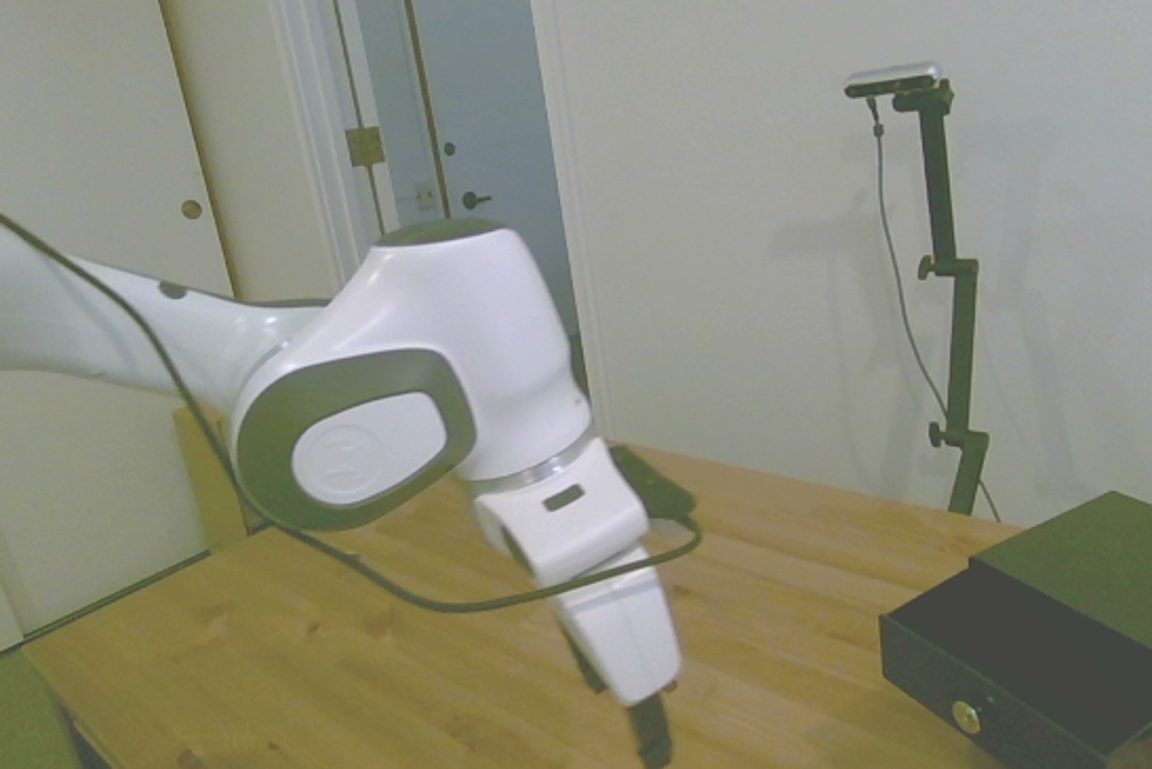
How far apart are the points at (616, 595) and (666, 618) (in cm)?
3.1
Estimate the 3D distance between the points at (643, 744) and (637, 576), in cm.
13.9
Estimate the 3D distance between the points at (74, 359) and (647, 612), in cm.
32.3
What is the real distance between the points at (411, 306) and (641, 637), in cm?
20.1
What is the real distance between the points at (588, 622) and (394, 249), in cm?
20.8
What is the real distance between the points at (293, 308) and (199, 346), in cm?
6.0
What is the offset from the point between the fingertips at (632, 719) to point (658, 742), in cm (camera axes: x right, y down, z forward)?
1.5, -1.1, -5.2
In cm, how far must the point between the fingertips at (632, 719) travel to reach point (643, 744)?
5.9
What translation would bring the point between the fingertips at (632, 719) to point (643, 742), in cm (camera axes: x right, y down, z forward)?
0.6, -1.4, -5.8
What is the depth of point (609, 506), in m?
0.42
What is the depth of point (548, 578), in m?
0.40
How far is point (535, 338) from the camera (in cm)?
42.7
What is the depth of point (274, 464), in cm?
37.8
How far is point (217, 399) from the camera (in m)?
0.47
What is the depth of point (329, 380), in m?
0.38
